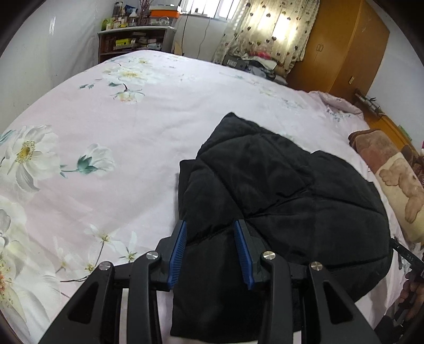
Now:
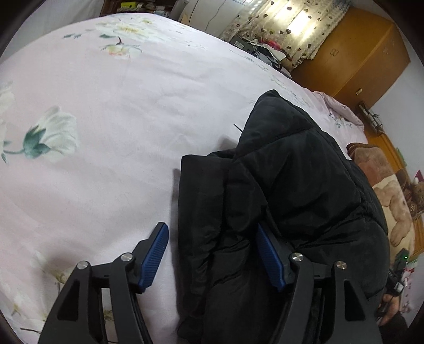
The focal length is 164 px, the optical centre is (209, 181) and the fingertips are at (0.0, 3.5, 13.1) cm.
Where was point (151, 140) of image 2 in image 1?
[160, 158]
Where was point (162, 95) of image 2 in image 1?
[164, 128]
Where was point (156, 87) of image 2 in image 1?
[159, 123]
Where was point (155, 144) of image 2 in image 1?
[162, 160]
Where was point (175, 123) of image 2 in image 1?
[174, 146]
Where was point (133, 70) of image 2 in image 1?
[141, 112]
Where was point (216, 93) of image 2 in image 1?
[206, 118]
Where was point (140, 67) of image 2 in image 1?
[145, 108]
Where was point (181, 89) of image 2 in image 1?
[177, 121]
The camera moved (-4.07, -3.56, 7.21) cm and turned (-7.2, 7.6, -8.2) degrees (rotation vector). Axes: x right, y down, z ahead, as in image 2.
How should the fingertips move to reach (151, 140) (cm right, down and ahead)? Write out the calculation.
Same point in image 1: (160, 158)
Lens distortion: small
Corrected for the turn = (160, 158) rotated by (7.2, -7.6, 8.2) degrees = (139, 126)
Disparity in y = 126 − 140 = -14 px
Pixels from centre = 126 − 181 = -55 px
Depth = (focal length × move down − pixels from centre × move ahead) / disparity = (164 × (-3.56) − (-55) × 7.21) / (-14) = (-583.84 − (-396.55)) / (-14) = -187.29 / (-14) = 13.4 cm
Right of the camera ≈ -5.0 cm
Down from the camera ≈ -3.6 cm
Offset = (right, down, depth) − fingertips = (-5.0, -3.6, 13.4) − (0.0, 3.5, 13.1) = (-5.0, -7.1, 0.3) cm
Between the fingers? no
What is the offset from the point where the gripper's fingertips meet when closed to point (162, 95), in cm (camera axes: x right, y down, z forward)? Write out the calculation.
Same point in image 1: (164, 128)
Lens distortion: too large to triangulate
Depth by eye ≈ 17.3 cm
Right of the camera ≈ -5.6 cm
Down from the camera ≈ -10.4 cm
Offset = (right, down, depth) − fingertips = (-5.6, -10.4, 17.3) − (0.0, 3.5, 13.1) = (-5.6, -13.9, 4.2) cm
Between the fingers? no
